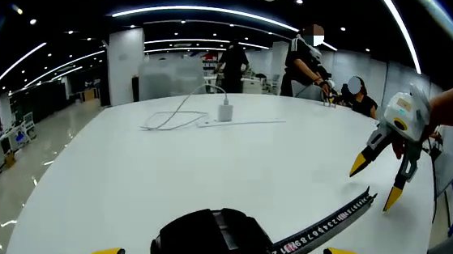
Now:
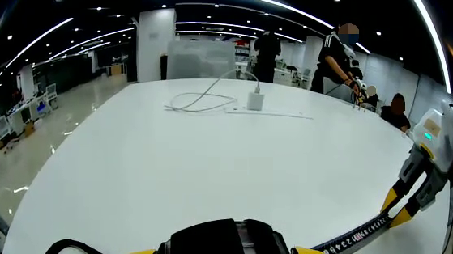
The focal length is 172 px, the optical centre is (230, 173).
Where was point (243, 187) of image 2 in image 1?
[221, 191]
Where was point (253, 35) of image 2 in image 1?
[220, 47]
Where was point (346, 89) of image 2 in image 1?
[315, 89]
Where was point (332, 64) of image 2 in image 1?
[301, 66]
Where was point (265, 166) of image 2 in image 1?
[240, 170]
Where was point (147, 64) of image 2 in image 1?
[119, 87]
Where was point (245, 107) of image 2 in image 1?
[216, 120]
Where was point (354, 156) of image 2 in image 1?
[327, 150]
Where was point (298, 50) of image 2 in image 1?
[265, 57]
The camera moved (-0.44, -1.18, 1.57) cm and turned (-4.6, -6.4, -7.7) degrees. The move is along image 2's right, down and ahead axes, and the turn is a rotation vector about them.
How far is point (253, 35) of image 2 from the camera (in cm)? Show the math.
Same point in image 1: (220, 47)
Lens distortion: too large to triangulate
Depth by eye ≈ 461.9 cm
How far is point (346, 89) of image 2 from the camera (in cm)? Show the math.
Same point in image 1: (315, 89)
Lens distortion: too large to triangulate
Depth by eye ≈ 111.2 cm
